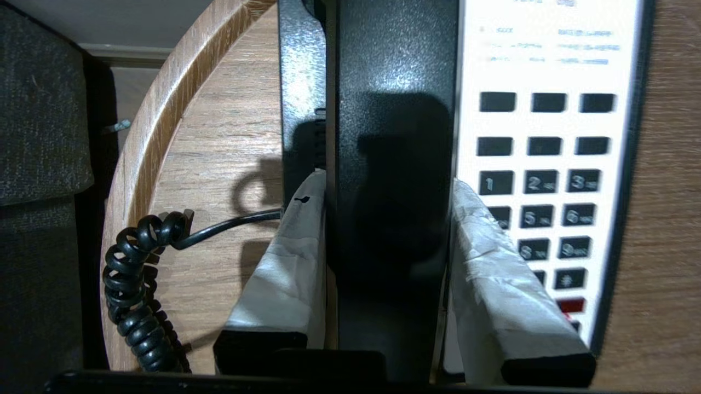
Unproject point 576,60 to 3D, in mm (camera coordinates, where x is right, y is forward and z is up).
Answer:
(93, 142, 58)

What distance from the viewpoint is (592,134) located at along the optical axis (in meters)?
0.15

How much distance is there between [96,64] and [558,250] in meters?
0.80

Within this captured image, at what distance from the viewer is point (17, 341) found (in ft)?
1.58

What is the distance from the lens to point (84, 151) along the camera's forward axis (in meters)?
0.59

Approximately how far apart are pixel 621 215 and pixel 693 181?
105mm

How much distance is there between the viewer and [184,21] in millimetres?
534

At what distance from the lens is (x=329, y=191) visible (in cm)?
11.8

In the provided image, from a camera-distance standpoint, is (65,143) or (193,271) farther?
(65,143)

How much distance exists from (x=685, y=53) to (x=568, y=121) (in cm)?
13.3

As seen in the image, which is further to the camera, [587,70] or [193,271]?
[193,271]

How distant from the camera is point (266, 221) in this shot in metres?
0.18

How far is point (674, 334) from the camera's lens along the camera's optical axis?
219 millimetres

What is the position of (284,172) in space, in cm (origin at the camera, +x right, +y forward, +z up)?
(-2.9, 15.9, 1.4)

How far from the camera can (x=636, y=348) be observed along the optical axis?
21.7cm

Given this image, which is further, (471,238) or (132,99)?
(132,99)

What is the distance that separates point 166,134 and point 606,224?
8.17 inches

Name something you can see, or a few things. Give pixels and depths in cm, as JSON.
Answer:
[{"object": "phone handset", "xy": [395, 136], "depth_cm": 11.0}]
